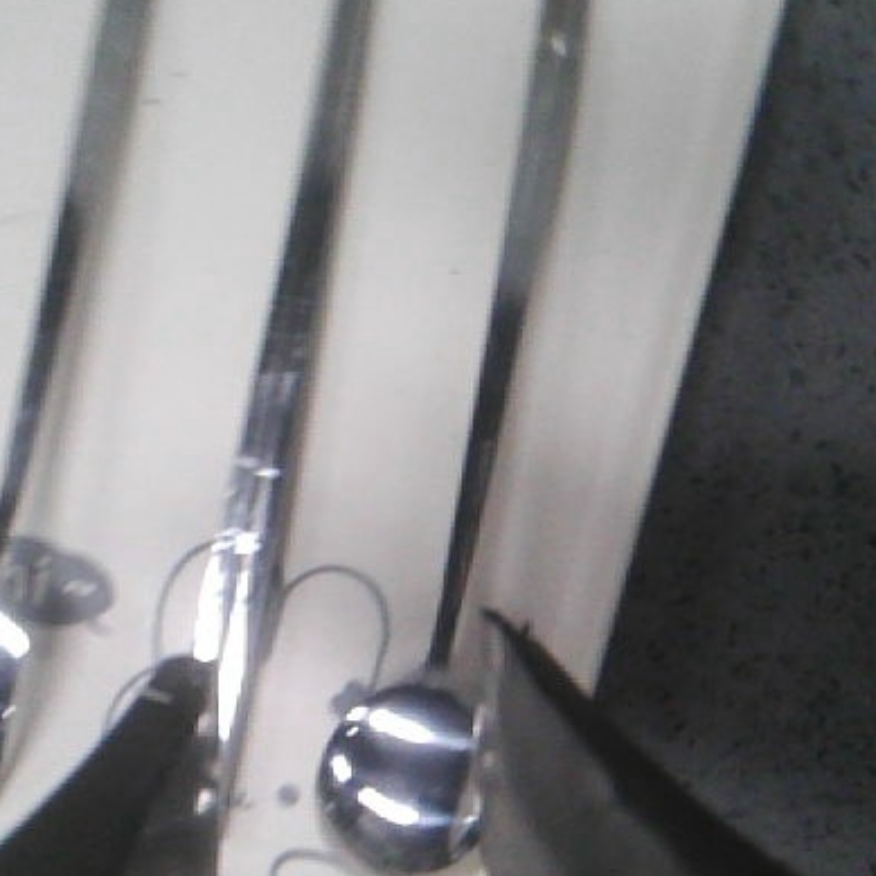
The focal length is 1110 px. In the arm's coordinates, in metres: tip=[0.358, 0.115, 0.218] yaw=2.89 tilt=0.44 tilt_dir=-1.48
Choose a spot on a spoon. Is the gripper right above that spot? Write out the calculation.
Spoon: at (397, 791)
Going straight down, the gripper lands at: (441, 615)
Gap right in the picture ≈ -0.010 m
Gap up in the picture ≈ -0.034 m
Picture right, in the arm's axes = (cos(yaw), sin(yaw)) = (cos(2.89), sin(2.89)) = (-0.969, 0.249)
Picture up, in the arm's axes = (-sin(yaw), cos(yaw)) = (-0.249, -0.969)
Move = gap right × picture right + gap up × picture up = -0.010 × (-0.969, 0.249) + (-0.034) × (-0.249, -0.969) = (0.018, 0.030) m
New position = tip + move = (0.358, 0.115) + (0.018, 0.030) = (0.376, 0.145) m
Distance to move = √(0.018² + 0.030²) = 0.035 m
Lined up (within 0.02 m)? 0.035 ≥ 0.02, so no
